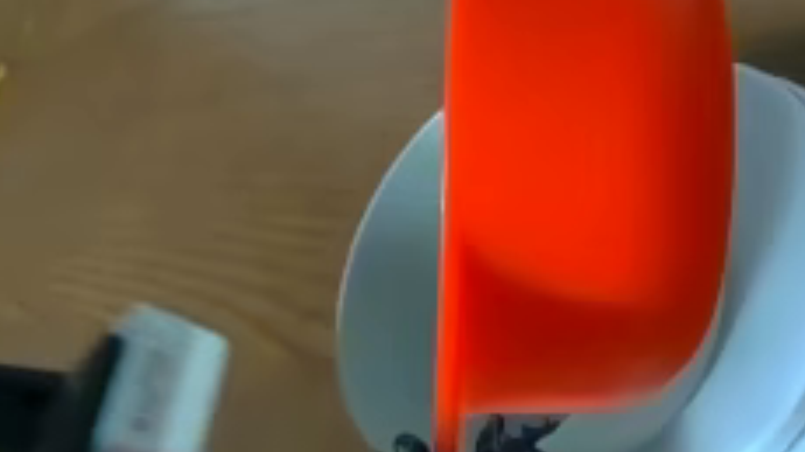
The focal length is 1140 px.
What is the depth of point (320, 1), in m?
0.626
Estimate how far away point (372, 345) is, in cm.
33.8
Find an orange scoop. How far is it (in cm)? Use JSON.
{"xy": [586, 148], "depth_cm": 9.1}
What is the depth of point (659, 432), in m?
0.294
